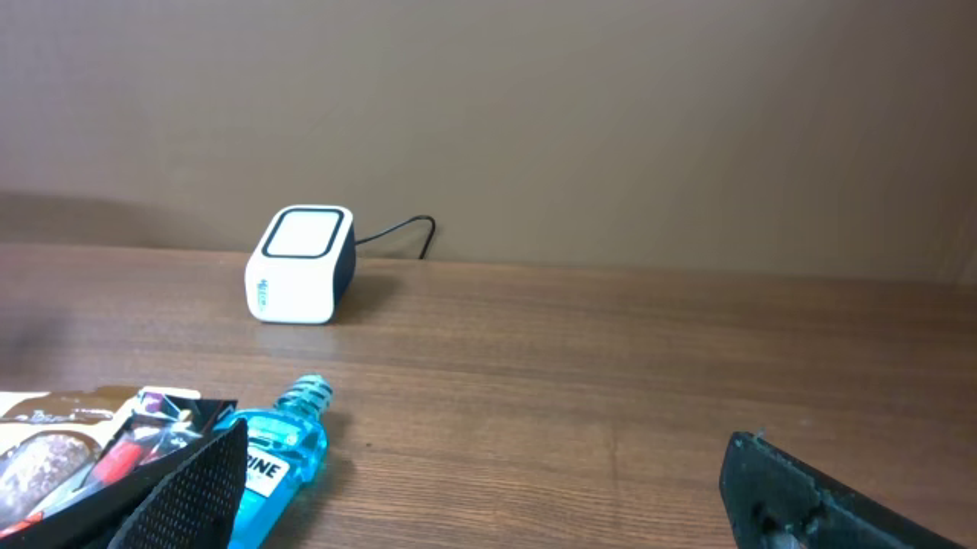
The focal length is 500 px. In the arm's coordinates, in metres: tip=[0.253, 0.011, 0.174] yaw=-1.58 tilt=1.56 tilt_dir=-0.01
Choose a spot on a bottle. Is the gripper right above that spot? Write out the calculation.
Bottle: pixel (286, 433)
Spot straight below the gripper: below the image
Offset right in the image ≈ -0.120 m
Offset up in the image ≈ 0.161 m
Image right, in the arm's axes = (cos(yaw), sin(yaw)) = (cos(-1.58), sin(-1.58)) = (-0.009, -1.000)
Image up, in the arm's axes = (-sin(yaw), cos(yaw)) = (1.000, -0.009)
Move = offset right · image right + offset up · image up = -0.120 · (-0.009, -1.000) + 0.161 · (1.000, -0.009) = (0.162, 0.119) m
Goal = tip + move = (0.253, 0.011) + (0.162, 0.119) = (0.415, 0.130) m
Length of the move = √(0.162² + 0.119²) = 0.201 m
Lined up (within 0.02 m)? 0.201 ≥ 0.02, so no
